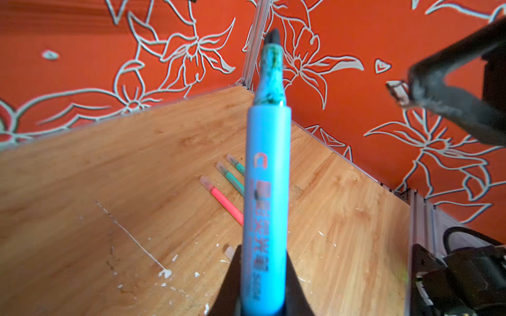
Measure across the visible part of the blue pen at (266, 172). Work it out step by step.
Physical span ≈ 1.5 cm
Opposite edges: (245, 172), (289, 173)
Span in the image = sqrt((289 - 245)^2 + (173 - 172)^2) = 44 px
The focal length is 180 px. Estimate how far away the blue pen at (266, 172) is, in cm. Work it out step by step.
Depth = focal length * physical span / span in the image = 180 * 1.5 / 44 = 6.1 cm
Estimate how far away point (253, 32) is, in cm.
68.4
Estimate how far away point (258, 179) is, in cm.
5.6
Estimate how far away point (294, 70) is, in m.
0.67
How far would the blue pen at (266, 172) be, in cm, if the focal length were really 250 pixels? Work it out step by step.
Depth = focal length * physical span / span in the image = 250 * 1.5 / 44 = 8.5 cm
